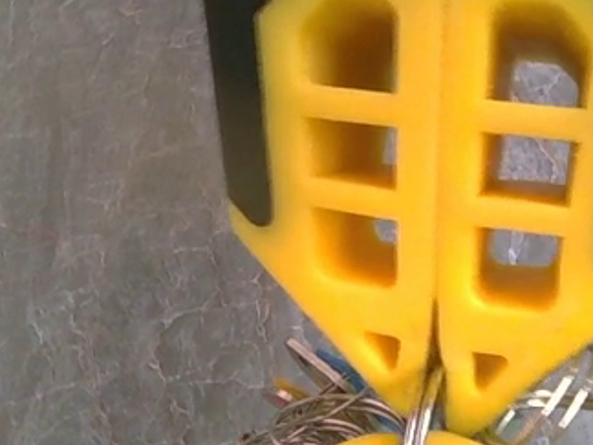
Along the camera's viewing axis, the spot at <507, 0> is 6.5 cm out.
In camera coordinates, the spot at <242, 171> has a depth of 8.5 cm.
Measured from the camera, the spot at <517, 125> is 7.1 cm away.
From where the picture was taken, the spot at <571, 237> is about 7.4 cm away.
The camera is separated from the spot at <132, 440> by 24.4 cm.
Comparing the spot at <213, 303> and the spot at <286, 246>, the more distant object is the spot at <213, 303>.
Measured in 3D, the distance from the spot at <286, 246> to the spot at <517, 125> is 3.1 cm.
